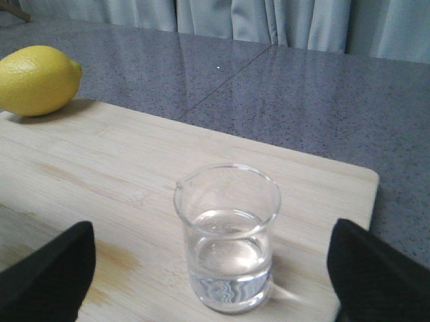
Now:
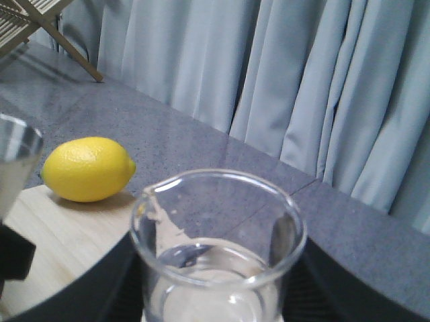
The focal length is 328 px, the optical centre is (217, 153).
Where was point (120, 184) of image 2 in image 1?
[72, 88]
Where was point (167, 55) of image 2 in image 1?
out of view
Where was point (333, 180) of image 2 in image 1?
[287, 39]
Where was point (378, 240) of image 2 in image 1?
[336, 75]
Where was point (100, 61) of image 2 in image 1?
[22, 1]
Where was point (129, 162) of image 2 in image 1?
[71, 62]
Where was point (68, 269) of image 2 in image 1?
[47, 164]
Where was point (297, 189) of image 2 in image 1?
[255, 57]
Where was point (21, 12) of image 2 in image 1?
out of view
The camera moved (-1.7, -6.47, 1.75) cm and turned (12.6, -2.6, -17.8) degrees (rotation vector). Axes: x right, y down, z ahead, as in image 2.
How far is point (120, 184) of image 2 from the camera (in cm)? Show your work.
In image 1: (72, 88)
Lens distortion: small
Without the rotation = (72, 88) rotated by (-12.6, 2.6, 17.8) degrees = (108, 124)
Disparity in y = 124 - 184 = -60 px
Pixels from centre = 124 - 153 = -29 px
Depth = (focal length * move down - pixels from centre * move ahead) / disparity = (328 * (-6.47) - (-29) * 1.75) / (-60) = (-2122.16 - (-50.75)) / (-60) = -2071.41 / (-60) = 34.5 cm
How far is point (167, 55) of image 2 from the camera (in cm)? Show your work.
In image 1: out of view, so can't triangulate
Depth: about 76.2 cm
